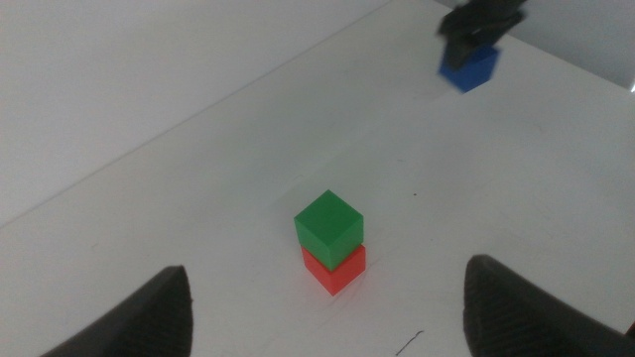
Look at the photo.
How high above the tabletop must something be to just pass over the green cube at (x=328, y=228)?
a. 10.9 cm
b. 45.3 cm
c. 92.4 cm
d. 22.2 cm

a

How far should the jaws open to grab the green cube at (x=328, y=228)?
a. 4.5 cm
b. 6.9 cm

b

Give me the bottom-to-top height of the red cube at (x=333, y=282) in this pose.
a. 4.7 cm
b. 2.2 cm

a

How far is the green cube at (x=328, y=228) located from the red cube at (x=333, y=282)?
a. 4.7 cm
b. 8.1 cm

b

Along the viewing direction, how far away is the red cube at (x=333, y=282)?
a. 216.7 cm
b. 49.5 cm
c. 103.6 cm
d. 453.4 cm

b

